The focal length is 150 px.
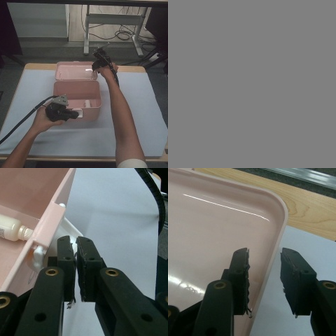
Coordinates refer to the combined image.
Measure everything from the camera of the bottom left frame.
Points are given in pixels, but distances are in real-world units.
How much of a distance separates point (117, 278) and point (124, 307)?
19 mm

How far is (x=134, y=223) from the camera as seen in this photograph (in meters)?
0.298

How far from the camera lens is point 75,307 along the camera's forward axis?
19.2cm

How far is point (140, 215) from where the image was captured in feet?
1.030

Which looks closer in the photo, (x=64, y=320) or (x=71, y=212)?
(x=64, y=320)

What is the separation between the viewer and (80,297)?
0.654 ft

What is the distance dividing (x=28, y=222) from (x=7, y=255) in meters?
0.065

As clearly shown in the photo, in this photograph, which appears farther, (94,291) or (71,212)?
(71,212)

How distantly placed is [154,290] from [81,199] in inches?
7.77

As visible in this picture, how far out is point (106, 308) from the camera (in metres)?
0.077

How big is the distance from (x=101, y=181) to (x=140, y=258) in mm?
188

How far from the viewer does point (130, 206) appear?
0.321 m

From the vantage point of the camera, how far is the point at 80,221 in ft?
0.869

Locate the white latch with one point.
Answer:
[38,255]

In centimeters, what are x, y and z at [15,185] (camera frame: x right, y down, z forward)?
(-9.6, -9.4, 20.0)

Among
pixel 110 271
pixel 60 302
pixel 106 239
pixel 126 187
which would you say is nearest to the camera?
pixel 60 302

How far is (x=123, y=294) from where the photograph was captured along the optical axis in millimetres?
64

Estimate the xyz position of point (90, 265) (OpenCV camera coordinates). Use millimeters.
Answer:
(3, 7, 84)
